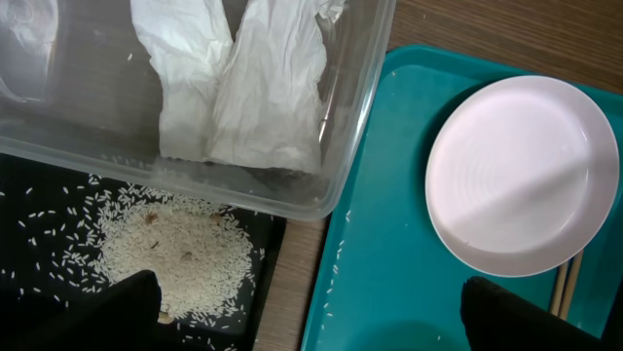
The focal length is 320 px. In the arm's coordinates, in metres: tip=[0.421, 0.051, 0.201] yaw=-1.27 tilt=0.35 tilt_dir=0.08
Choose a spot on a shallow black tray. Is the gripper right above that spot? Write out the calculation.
Shallow black tray: pixel (24, 174)
Spot straight below the gripper: (297, 212)
Error right in the picture: about -0.239 m
Error up in the picture: about 0.013 m
Picture right, in the arm's axes = (cos(yaw), sin(yaw)) = (cos(-1.27), sin(-1.27)) = (0.296, -0.955)
Picture up, in the arm's axes = (-sin(yaw), cos(yaw)) = (0.955, 0.296)
Move = error right * picture right + error up * picture up = -0.239 * (0.296, -0.955) + 0.013 * (0.955, 0.296) = (-0.058, 0.232) m
Target = tip + move = (0.421, 0.051) + (-0.058, 0.232) = (0.363, 0.283) m
Length of the move = sqrt((-0.058)^2 + 0.232^2) = 0.239 m
Lined up (within 0.02 m)? 0.239 >= 0.02, so no
